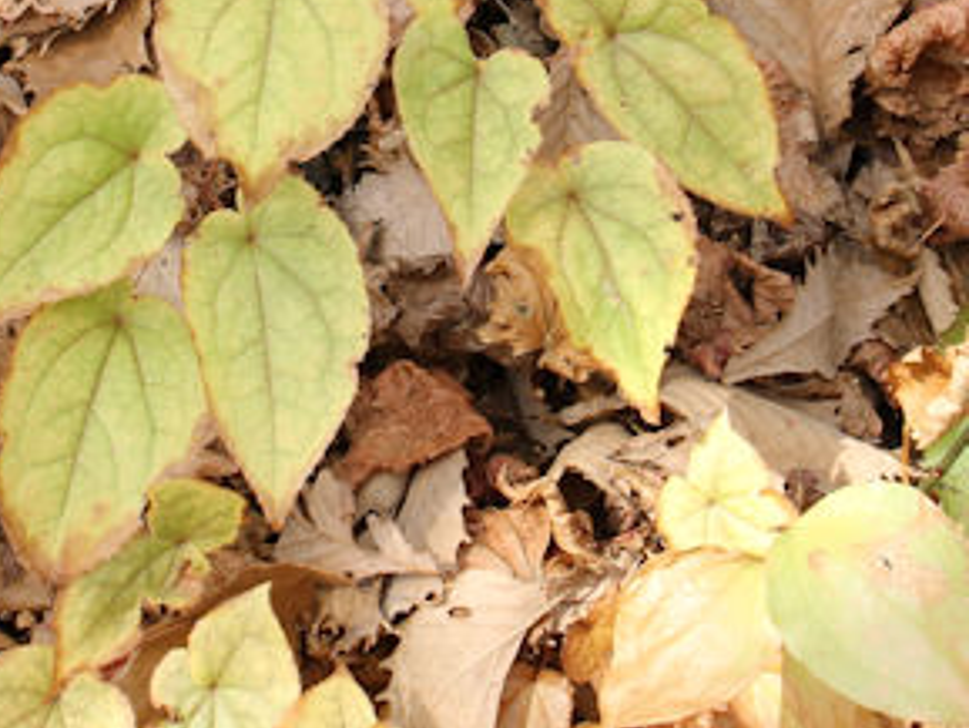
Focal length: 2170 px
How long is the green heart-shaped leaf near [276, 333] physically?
Approx. 5.5 cm.
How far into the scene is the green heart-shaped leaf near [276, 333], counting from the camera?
Approx. 35.3 cm.
